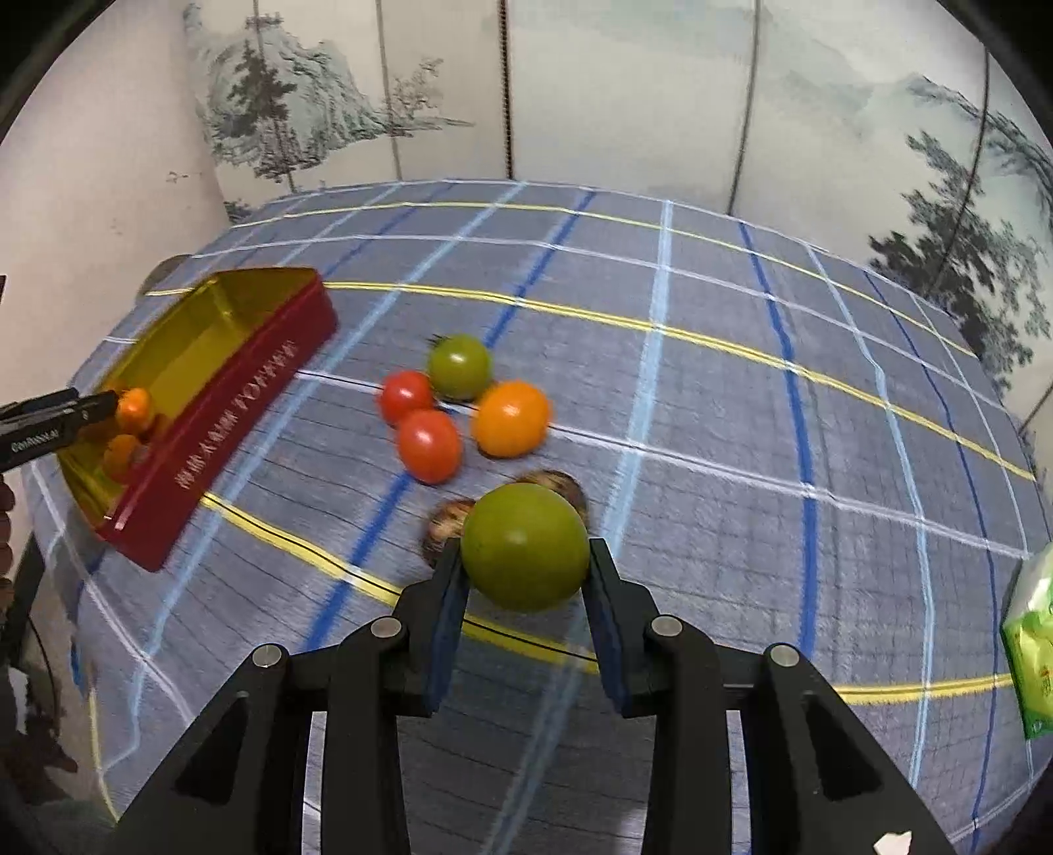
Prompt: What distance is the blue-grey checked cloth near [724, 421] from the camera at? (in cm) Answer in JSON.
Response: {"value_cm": 21.4}

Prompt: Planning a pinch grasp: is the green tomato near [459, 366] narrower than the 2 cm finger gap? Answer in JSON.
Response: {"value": false}

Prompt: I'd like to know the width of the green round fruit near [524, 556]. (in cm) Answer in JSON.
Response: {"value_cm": 3.4}

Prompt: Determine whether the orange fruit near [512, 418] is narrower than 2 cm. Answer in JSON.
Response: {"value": false}

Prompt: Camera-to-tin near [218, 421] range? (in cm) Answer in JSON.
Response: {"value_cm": 19.2}

